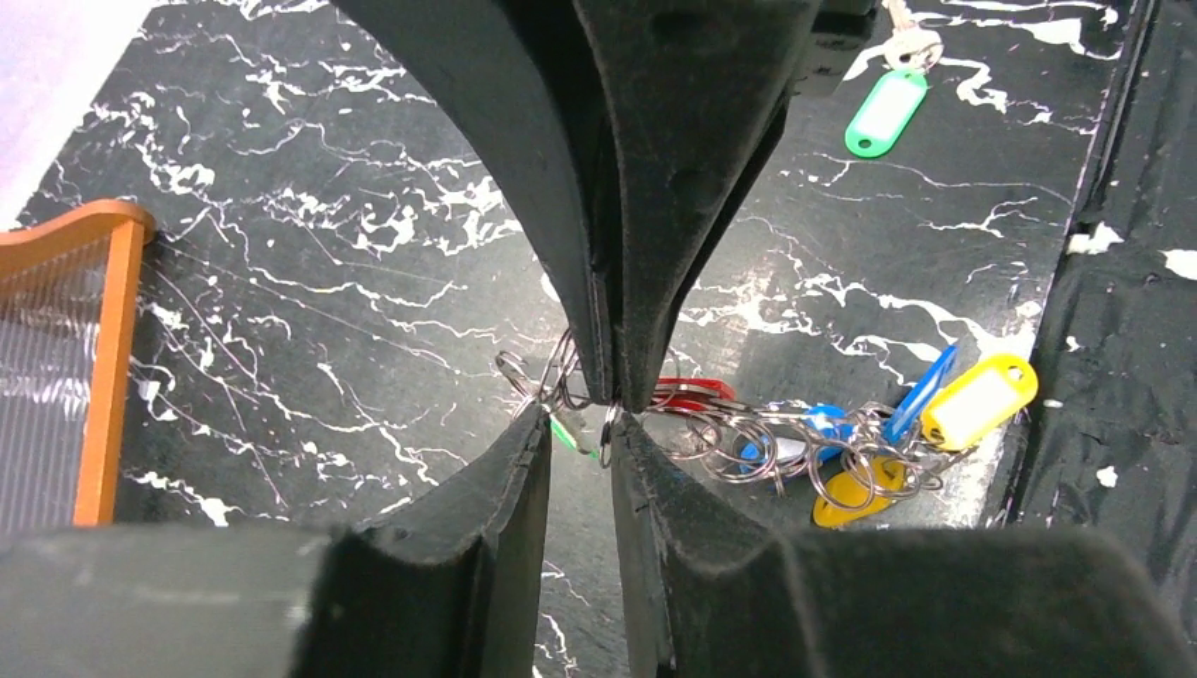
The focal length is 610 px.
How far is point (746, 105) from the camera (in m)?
0.068
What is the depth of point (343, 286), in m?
0.360
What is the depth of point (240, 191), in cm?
41.9
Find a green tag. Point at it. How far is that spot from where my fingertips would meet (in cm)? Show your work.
Where the fingertips would meet: pixel (577, 418), depth ≈ 14.9 cm
Green tag: pixel (895, 98), depth ≈ 28.5 cm
Forward = object depth − fingertip depth = 28.5 − 14.9 = 13.6 cm
Right of the fingertips ≈ 14.7 cm
Down from the fingertips ≈ -13.4 cm
Straight-line distance = √(forward² + right² + down²) = √(13.6² + 14.7² + (-13.4)²) = 24.1 cm
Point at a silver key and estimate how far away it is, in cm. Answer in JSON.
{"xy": [916, 43], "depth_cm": 29.1}
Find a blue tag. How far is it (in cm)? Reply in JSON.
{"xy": [929, 384], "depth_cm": 23.5}
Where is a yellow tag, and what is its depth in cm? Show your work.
Pixel: (991, 391)
Edge pixels: (929, 439), (1028, 364)
Size in the image = √((1028 − 929)² + (439 − 364)²) = 124 px
Real size ≈ 4.8 cm
Distance from the camera = focal length × real size ÷ size in the image = 610 × 4.8 ÷ 124 = 23.6 cm
